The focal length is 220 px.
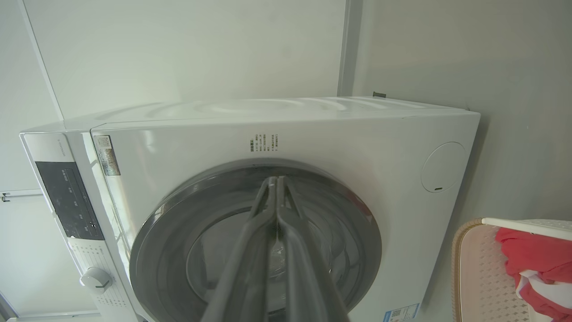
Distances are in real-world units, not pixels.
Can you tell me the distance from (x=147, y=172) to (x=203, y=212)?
0.119 meters

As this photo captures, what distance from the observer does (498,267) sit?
1.207 ft

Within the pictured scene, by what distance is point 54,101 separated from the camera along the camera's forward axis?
81.5 cm

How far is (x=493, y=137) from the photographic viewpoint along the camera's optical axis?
1.455ft

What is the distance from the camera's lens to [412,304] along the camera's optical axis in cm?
65.1

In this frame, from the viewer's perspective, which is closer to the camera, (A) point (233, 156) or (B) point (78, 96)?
(A) point (233, 156)

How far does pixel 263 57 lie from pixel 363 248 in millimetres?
806

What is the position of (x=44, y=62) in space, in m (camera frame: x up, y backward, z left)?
(0.431, -0.763, 0.906)

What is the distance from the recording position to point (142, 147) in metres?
0.363

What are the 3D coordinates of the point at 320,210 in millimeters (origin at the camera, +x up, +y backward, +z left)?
(-64, -433, -68)

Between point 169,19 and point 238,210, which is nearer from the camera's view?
point 238,210

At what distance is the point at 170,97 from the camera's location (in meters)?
0.883

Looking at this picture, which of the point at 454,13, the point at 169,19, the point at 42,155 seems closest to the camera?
the point at 42,155

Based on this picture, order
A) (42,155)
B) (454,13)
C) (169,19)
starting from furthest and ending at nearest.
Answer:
1. (169,19)
2. (454,13)
3. (42,155)

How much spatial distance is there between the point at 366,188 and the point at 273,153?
0.686 feet

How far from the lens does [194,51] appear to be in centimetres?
83.6

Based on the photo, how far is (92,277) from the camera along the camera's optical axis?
0.465 metres

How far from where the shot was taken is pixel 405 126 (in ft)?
1.383

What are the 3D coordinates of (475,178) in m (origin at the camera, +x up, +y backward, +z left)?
(-0.002, -0.493, -0.438)

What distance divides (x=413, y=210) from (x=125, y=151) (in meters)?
0.592

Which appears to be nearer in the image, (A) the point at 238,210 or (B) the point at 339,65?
(A) the point at 238,210

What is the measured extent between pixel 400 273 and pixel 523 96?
0.470m

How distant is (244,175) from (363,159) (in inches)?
9.19
